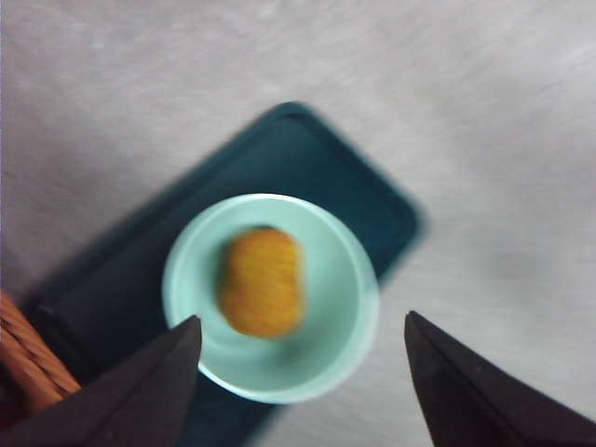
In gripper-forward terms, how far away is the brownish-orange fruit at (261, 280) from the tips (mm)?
130 mm
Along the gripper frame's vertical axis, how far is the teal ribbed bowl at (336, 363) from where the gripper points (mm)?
Down 98 mm
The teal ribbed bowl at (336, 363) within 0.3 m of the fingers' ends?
Yes
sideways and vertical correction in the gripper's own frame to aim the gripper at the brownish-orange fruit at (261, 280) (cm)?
Left 2.8 cm / down 5.5 cm
